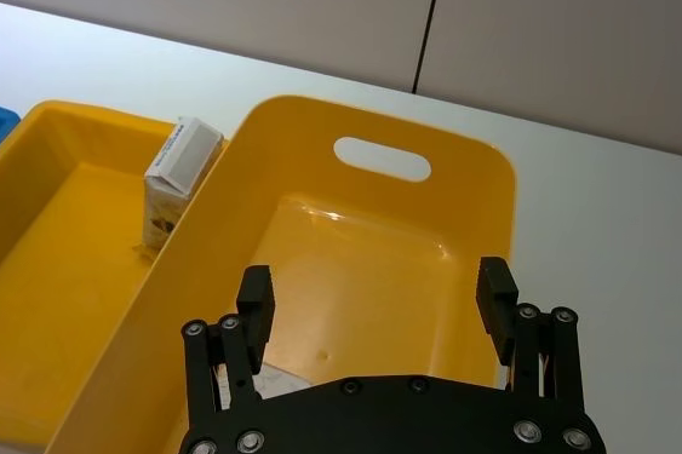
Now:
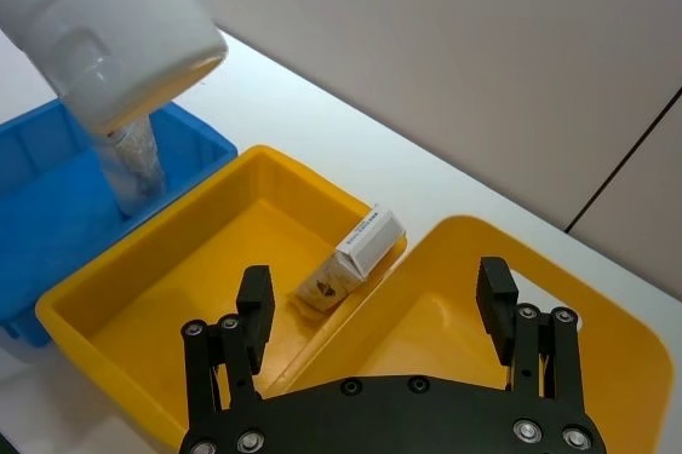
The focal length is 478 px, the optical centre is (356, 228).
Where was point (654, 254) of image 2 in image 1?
[495, 85]
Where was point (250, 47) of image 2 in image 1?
[19, 8]
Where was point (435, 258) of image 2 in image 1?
[269, 154]
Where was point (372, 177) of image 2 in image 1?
[199, 103]
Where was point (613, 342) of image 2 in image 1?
[461, 171]
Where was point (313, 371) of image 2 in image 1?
[154, 305]
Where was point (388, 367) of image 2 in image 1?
hidden
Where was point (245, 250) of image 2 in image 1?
[81, 222]
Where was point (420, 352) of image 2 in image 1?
[295, 255]
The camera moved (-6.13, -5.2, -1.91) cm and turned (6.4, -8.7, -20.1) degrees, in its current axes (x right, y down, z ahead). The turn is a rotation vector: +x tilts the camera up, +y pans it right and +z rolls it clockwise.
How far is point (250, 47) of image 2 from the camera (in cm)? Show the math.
In image 1: (19, 8)
Lens distortion: small
With the camera's turn undone = (19, 8) rotated by (-6.4, 8.7, 20.1) degrees = (203, 6)
Shift in x = 203 - 250 = -47 px
Pixels from centre = 203 - 356 = -153 px
Depth = (focal length * move right - pixels from centre * move ahead) / shift = (478 * (-6.13) - (-153) * (-1.91)) / (-47) = (-2930.14 - 292.23) / (-47) = -3222.37 / (-47) = 68.6 cm
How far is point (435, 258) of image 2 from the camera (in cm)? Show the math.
In image 1: (269, 154)
Lens distortion: small
With the camera's turn undone = (269, 154) rotated by (-6.4, 8.7, 20.1) degrees = (362, 195)
Shift in x = 362 - 435 = -73 px
Pixels from centre = 362 - 356 = 6 px
Depth = (focal length * move right - pixels from centre * move ahead) / shift = (478 * (-6.13) - 6 * (-1.91)) / (-73) = (-2930.14 - (-11.46)) / (-73) = -2918.68 / (-73) = 40.0 cm
